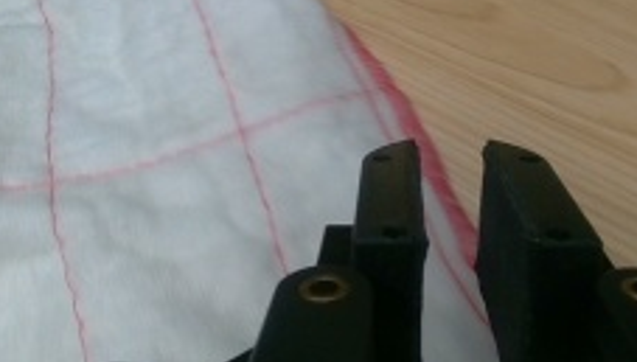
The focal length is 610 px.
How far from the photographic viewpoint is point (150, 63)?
173 mm

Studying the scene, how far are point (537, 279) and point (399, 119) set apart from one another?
0.090 m

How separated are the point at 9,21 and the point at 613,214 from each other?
0.180 meters

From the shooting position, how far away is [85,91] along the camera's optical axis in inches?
6.84

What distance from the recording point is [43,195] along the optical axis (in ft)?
0.512

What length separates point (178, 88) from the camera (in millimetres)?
165

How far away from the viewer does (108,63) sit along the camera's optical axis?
17.8 cm

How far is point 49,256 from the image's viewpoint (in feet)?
0.479

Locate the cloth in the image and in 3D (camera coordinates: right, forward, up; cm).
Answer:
[7,113], at (-8.3, 17.3, 1.8)

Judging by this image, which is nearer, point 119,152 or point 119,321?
point 119,321

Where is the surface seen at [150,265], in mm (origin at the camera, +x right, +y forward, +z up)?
(-37, 142, -19)

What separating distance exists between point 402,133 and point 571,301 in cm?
8.9

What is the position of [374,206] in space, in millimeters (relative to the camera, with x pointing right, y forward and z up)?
(8, 84, -3)

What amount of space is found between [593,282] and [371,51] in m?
0.114

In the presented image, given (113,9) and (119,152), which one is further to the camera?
(113,9)

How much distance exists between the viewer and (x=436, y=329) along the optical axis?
0.434ft

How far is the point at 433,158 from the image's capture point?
15.3cm

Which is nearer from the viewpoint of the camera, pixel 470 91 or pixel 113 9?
pixel 470 91
